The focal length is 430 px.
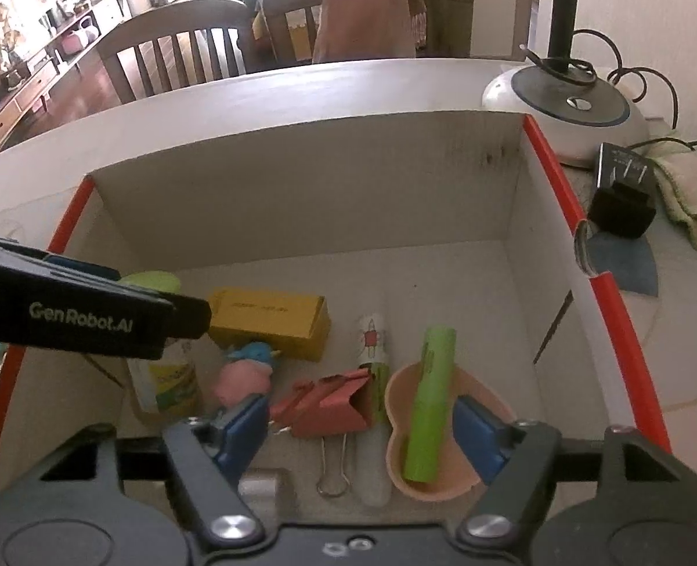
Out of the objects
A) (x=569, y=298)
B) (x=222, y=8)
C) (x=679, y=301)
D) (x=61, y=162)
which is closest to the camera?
(x=569, y=298)

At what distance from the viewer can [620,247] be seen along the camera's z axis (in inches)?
10.91

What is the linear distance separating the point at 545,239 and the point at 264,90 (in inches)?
15.47

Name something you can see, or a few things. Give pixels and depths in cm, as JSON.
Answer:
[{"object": "red binder clip", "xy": [331, 405], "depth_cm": 20.1}, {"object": "green stick", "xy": [430, 405], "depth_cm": 20.1}, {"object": "black plug", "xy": [618, 196], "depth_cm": 25.9}, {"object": "yellow carton", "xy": [270, 321], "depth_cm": 23.8}, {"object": "white tube", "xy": [372, 347], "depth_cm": 23.6}, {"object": "peach heart-shaped dish", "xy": [459, 481], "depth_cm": 18.7}]

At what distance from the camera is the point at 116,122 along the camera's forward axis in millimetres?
497

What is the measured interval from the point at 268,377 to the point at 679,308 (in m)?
0.279

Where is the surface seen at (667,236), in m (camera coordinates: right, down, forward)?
(0.255, -0.041, 0.279)

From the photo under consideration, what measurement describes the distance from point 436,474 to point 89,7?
4264 mm

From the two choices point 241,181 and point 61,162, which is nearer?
point 241,181

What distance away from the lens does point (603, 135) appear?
31.6cm

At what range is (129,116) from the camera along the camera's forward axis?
49.7cm

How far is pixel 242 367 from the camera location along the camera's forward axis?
0.739 ft

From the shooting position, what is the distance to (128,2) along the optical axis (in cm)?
317.1

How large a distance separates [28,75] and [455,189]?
331.7 centimetres

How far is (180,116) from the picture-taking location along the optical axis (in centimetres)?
46.6

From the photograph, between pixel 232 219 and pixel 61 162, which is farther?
pixel 61 162

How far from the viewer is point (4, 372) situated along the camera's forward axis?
0.508 feet

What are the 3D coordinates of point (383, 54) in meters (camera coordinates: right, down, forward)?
(0.072, -0.496, 0.848)
